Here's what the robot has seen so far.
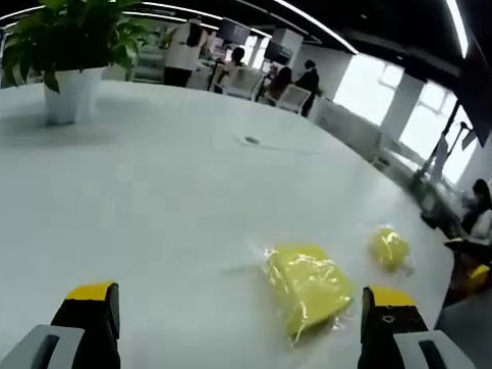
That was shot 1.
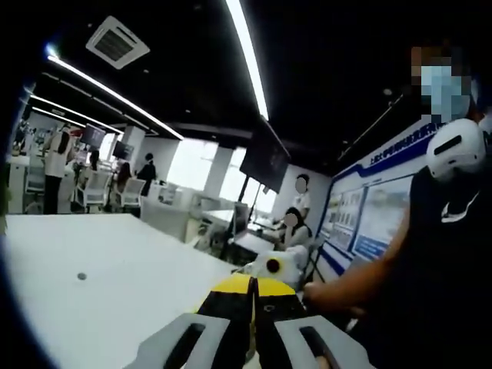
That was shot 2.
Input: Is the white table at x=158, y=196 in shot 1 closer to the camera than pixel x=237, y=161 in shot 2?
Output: Yes.
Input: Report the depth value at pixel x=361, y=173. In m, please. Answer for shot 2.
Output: 2.556 m.
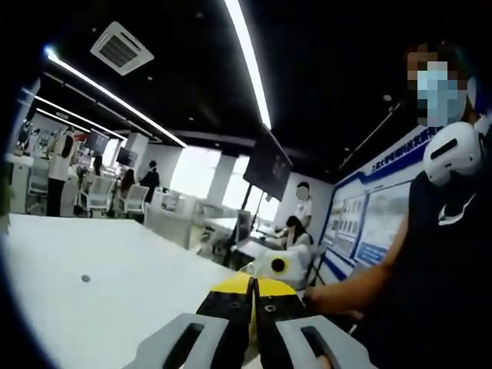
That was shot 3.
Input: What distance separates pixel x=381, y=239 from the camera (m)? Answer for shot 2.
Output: 1.390 m.
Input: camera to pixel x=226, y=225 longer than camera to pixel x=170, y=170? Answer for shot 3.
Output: No.
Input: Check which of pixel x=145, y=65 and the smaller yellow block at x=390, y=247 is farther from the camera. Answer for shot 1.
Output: Pixel x=145, y=65.
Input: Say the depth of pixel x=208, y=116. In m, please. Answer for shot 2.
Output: 3.730 m.
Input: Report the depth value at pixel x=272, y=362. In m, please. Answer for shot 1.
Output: 0.140 m.
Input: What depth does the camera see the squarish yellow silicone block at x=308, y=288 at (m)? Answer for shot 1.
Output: 0.176 m.
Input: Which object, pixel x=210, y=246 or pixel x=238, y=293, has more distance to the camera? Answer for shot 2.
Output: Pixel x=210, y=246.
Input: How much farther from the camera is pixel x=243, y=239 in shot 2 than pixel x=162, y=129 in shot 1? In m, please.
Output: 0.623 m.
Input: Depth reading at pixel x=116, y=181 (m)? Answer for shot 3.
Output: 2.467 m.
